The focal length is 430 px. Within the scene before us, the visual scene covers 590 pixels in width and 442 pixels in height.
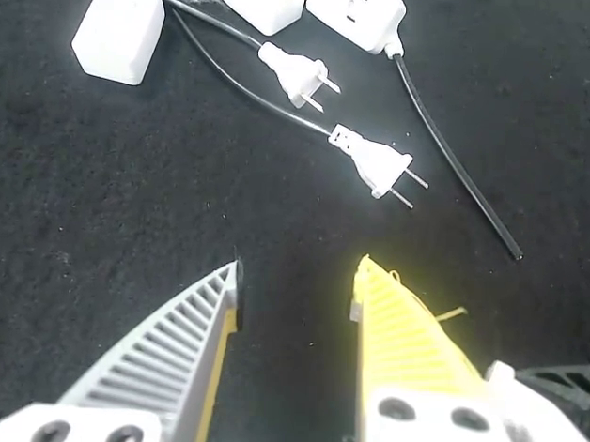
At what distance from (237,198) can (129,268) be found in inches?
2.16

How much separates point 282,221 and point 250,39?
0.345 ft

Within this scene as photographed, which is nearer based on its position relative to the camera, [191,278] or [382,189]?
[191,278]

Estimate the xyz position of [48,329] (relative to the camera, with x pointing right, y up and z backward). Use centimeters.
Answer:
(-9.3, -4.1, -16.0)

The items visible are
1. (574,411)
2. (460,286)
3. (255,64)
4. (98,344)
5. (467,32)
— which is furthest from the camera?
(467,32)

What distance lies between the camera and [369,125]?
0.22m

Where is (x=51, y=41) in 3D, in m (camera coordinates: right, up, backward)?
(-0.121, 0.089, -0.208)

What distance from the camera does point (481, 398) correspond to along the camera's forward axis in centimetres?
7.1

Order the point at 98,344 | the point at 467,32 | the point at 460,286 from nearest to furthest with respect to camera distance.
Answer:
the point at 98,344, the point at 460,286, the point at 467,32

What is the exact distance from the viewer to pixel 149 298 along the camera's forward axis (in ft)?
0.56

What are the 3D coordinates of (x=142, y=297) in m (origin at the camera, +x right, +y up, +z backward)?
(-0.061, -0.031, -0.170)

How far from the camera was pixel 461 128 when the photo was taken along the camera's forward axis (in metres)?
0.23

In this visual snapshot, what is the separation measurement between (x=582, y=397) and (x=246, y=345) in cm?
11.3

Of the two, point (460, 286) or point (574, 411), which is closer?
point (574, 411)

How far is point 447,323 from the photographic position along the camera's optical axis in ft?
0.62

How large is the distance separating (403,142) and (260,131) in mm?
74

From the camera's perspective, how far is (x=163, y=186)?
7.47 inches

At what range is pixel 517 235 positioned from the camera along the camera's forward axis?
212mm

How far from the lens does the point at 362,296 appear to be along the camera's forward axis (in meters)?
0.10

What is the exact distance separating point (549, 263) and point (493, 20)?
0.16 metres

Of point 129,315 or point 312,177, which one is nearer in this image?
point 129,315

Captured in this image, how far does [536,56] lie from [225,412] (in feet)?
0.87

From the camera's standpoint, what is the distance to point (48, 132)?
189 mm
